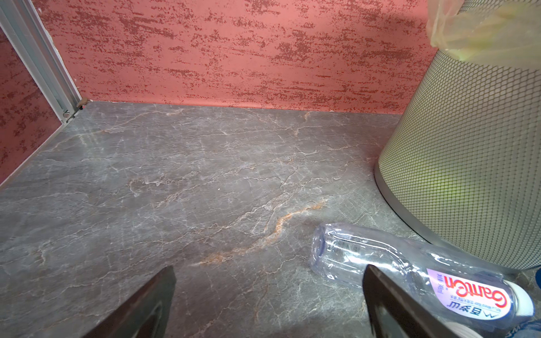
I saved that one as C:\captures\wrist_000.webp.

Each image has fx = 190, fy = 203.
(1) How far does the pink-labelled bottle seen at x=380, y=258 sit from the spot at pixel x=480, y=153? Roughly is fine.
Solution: 0.13 m
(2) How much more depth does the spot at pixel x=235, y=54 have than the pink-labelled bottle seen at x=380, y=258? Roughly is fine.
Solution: 0.21 m
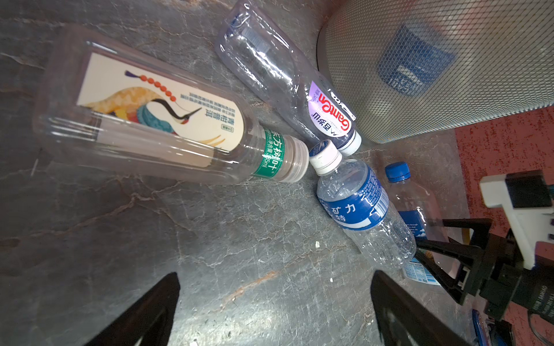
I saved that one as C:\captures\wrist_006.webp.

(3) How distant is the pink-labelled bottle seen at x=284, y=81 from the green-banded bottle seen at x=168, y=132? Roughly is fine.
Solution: 0.11 m
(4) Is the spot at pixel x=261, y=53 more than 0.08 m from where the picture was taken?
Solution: Yes
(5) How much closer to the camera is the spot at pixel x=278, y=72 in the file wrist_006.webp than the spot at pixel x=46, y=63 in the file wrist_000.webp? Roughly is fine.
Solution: 0.14 m
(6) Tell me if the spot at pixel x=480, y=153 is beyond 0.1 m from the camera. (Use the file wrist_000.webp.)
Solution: Yes
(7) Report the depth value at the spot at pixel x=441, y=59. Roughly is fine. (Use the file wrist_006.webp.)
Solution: 0.18 m
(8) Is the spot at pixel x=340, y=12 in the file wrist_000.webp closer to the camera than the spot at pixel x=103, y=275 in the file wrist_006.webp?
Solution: No
